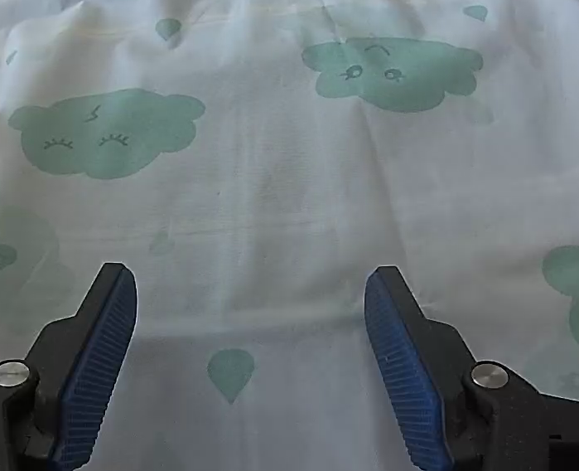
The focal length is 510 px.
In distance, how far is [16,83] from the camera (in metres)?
0.192

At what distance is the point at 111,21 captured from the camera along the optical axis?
8.34 inches

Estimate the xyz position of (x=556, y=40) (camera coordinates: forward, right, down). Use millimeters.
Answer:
(186, 117, -78)

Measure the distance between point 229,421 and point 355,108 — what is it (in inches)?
4.34

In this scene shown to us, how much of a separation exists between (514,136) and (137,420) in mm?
144

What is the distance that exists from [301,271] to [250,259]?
0.048 feet

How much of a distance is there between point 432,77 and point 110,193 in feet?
0.399

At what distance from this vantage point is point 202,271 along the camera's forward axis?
0.141 metres

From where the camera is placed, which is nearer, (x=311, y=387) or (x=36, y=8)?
(x=311, y=387)

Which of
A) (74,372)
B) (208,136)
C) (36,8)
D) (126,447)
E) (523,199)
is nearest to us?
(74,372)

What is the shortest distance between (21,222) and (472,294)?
0.459ft

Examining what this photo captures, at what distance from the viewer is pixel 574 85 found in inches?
6.71

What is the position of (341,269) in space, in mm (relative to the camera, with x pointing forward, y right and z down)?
(139, 14, 10)

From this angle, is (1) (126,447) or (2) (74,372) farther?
(1) (126,447)

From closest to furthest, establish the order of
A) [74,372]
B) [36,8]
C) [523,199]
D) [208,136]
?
1. [74,372]
2. [523,199]
3. [208,136]
4. [36,8]

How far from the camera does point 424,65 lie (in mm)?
181

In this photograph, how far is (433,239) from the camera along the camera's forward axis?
0.141m

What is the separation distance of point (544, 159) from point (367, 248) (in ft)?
0.228

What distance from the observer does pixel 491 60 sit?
181 mm

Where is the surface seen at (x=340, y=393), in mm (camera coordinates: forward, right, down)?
(120, 13, 39)

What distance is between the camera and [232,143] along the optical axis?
0.166 m

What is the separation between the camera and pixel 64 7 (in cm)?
22.4
